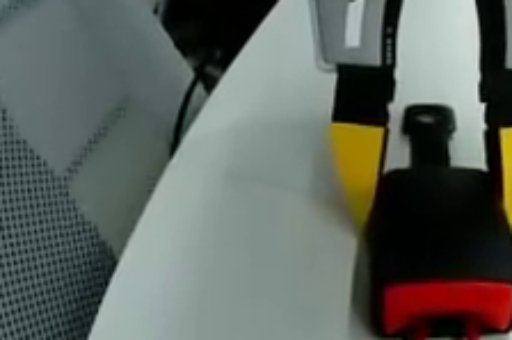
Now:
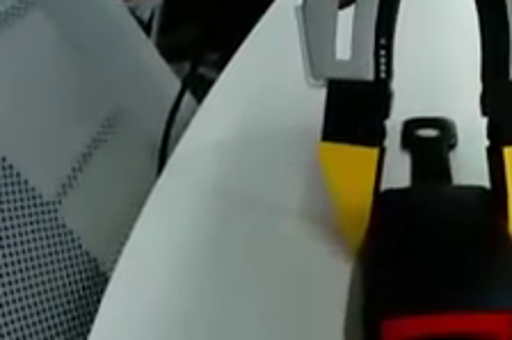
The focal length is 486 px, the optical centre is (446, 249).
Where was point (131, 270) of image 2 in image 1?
[141, 251]
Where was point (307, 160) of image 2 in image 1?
[314, 143]
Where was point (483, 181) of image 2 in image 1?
[480, 164]
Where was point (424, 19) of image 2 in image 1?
[425, 14]
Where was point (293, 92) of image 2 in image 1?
[301, 81]
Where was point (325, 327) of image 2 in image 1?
[330, 294]
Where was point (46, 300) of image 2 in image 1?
[57, 275]
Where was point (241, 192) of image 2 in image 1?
[250, 173]
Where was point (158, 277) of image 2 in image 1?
[171, 249]
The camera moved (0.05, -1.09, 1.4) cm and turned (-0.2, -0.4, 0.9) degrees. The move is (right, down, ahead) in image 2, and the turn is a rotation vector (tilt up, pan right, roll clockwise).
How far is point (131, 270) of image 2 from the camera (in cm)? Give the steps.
In image 1: (141, 251)
Lens distortion: too large to triangulate
Depth by eye ≈ 19.1 cm
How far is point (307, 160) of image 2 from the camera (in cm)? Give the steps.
In image 1: (314, 143)
Lens distortion: too large to triangulate
Depth by eye ≈ 24.3 cm
